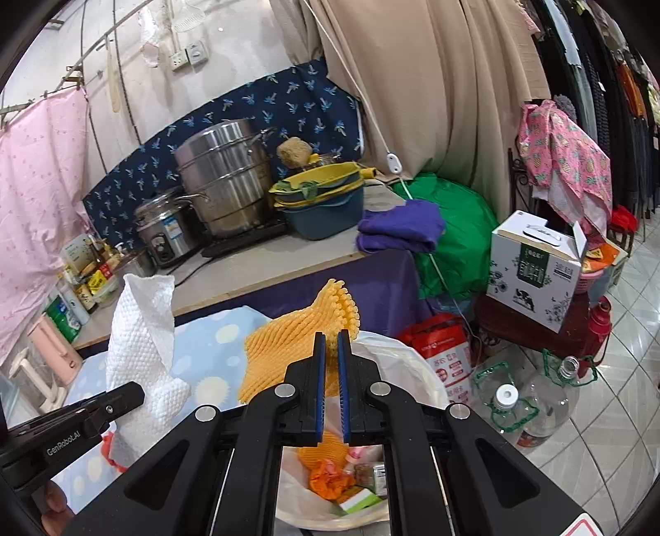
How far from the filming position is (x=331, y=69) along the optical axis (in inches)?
27.39

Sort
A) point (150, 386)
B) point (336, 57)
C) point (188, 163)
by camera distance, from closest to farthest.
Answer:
point (150, 386) < point (188, 163) < point (336, 57)

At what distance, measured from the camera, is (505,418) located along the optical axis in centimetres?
41.7

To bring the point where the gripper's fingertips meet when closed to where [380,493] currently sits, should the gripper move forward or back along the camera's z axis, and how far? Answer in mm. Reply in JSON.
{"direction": "forward", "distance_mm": 95}

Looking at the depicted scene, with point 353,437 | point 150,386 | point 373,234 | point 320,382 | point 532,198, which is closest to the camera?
point 353,437

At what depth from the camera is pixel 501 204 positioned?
811 mm

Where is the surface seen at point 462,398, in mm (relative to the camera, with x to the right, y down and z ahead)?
(438, 409, 710)

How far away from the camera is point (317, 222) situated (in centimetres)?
57.8

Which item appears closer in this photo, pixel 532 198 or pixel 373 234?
pixel 373 234

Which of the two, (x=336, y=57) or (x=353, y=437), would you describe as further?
(x=336, y=57)

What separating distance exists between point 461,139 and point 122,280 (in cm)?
139.0

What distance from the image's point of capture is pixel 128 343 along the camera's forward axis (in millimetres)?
136

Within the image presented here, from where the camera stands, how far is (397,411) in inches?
2.58

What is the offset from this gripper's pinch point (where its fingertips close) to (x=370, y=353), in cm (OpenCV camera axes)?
(4.8, 6.2, 18.9)

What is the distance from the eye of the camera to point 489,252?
0.616 m

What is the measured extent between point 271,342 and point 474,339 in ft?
3.098

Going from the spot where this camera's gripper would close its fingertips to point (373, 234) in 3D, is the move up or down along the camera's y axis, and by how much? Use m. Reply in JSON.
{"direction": "up", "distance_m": 0.122}

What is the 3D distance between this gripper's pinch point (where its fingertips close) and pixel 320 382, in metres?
0.046

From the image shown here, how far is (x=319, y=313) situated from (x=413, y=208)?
474 mm

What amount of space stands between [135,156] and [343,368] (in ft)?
4.092

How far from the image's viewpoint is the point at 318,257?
53.9 centimetres

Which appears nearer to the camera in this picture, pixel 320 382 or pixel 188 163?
pixel 320 382

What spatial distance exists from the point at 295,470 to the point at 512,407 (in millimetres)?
479

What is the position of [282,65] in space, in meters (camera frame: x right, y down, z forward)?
(-0.209, -0.897, 0.792)

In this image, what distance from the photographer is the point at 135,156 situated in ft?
2.574

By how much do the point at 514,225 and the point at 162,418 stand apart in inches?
30.77

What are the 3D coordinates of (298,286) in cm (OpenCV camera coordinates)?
(-8.5, 2.4, 64.6)
